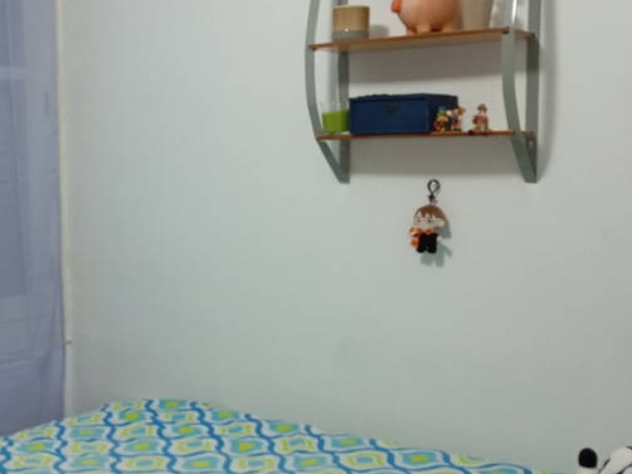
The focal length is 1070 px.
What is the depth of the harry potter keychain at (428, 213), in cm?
224.5
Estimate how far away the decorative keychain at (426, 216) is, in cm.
224.5
